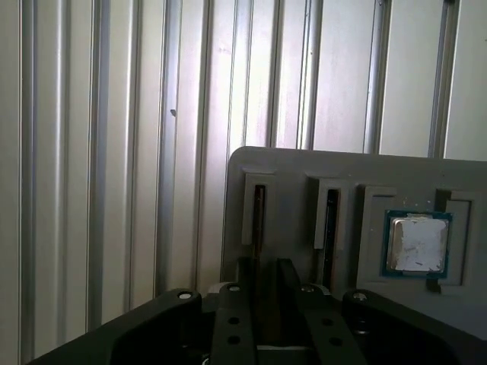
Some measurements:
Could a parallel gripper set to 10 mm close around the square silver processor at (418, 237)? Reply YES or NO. NO
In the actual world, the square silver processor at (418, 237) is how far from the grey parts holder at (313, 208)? 58 mm
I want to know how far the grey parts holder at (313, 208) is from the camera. 160 mm
